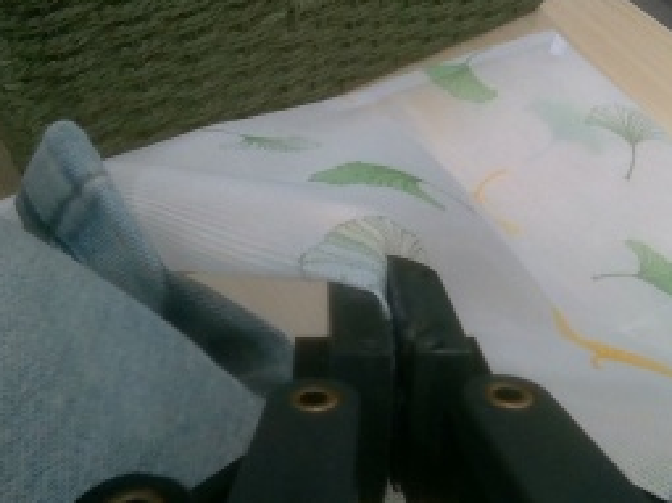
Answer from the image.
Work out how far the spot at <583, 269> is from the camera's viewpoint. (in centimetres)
30.9 centimetres.
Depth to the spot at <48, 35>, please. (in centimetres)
21.8 centimetres.
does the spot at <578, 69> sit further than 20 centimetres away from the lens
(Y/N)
Y.
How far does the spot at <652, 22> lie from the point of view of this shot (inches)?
17.5 inches.
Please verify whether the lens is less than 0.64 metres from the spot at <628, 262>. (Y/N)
Y.
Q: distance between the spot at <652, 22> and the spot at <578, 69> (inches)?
3.9 inches.
